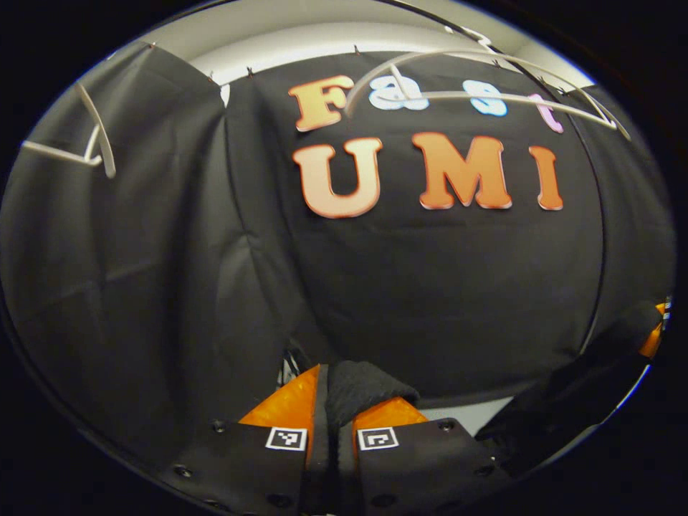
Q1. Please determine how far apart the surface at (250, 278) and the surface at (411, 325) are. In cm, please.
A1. ~63.7 cm.

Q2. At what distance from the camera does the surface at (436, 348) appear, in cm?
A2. ~79.0 cm.

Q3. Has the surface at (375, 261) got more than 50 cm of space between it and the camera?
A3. Yes.

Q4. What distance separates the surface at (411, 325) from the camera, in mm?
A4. ~796 mm.

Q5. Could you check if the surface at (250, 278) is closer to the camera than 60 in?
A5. Yes.

